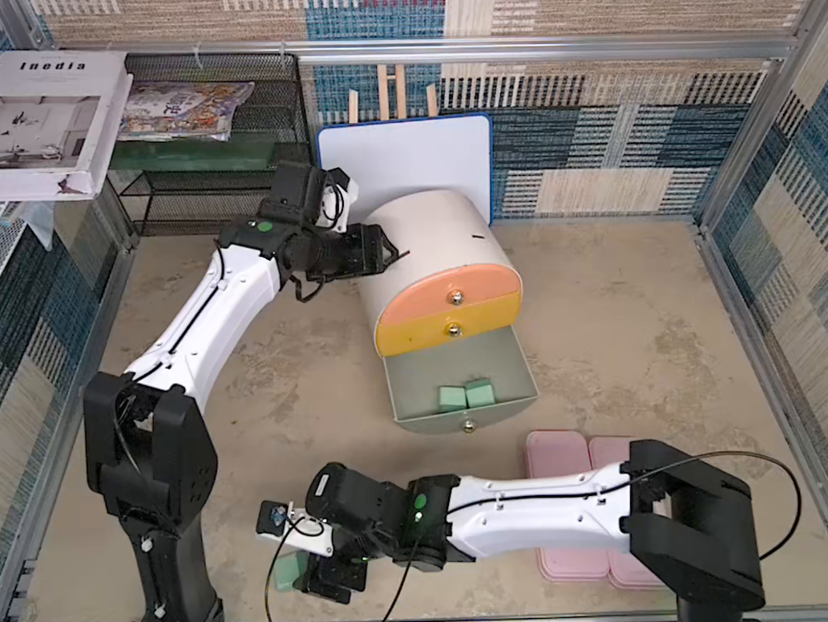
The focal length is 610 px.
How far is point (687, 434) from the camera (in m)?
0.945
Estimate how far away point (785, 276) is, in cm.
103.4
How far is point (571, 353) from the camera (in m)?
1.036
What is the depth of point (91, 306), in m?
1.149
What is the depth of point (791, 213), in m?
1.016
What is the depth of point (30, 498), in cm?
94.2
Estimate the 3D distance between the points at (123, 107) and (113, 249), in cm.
46.5
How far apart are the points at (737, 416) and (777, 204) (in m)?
0.377
